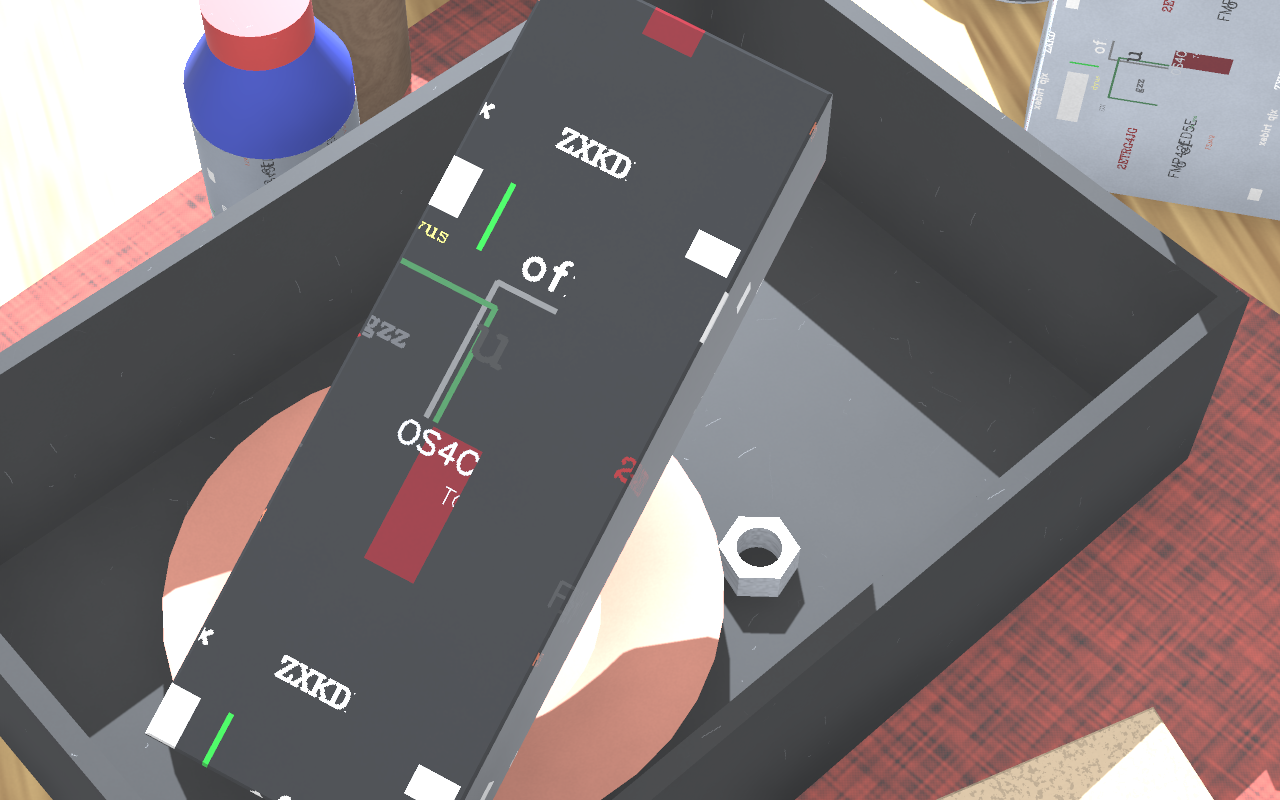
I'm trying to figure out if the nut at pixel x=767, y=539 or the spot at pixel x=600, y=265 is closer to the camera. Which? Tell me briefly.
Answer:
The spot at pixel x=600, y=265 is the nearer one.
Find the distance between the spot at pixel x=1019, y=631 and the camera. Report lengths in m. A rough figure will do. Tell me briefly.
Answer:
Roughly 0.61 metres.
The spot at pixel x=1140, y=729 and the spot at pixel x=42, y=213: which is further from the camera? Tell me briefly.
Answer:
The spot at pixel x=42, y=213 is deeper.
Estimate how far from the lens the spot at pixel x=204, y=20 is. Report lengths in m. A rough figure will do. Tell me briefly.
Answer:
Roughly 0.60 metres from the viewpoint.
